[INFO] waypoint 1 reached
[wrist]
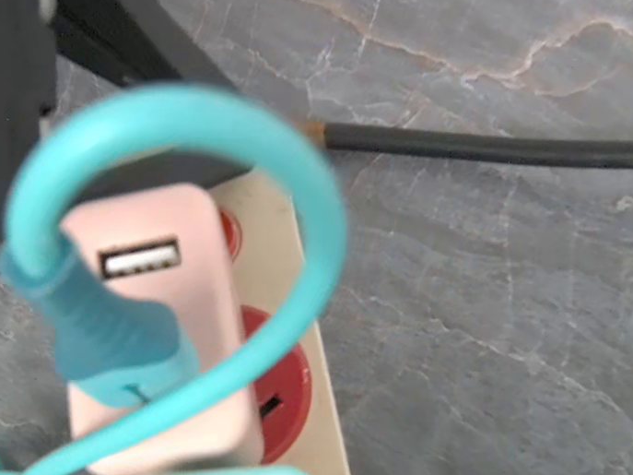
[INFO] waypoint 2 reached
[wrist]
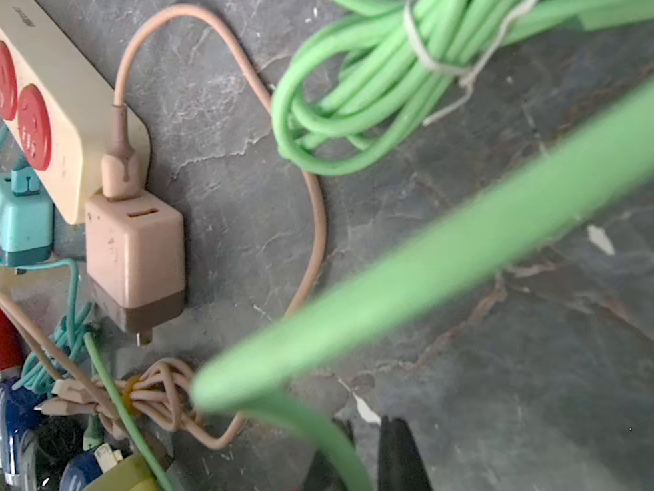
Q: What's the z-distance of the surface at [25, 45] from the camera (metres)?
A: 0.223 m
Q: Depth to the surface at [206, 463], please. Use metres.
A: 0.226 m
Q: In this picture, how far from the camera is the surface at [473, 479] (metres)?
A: 0.122 m
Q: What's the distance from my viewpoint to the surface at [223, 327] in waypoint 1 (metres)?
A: 0.089 m
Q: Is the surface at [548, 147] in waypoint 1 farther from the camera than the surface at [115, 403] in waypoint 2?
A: no
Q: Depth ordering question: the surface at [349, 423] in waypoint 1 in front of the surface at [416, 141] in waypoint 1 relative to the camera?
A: yes
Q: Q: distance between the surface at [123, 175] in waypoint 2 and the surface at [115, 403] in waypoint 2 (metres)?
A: 0.108 m
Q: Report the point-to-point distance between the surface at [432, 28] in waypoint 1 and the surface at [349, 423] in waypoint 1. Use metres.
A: 0.126 m
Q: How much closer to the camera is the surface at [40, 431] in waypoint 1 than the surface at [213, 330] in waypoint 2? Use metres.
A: 0.043 m
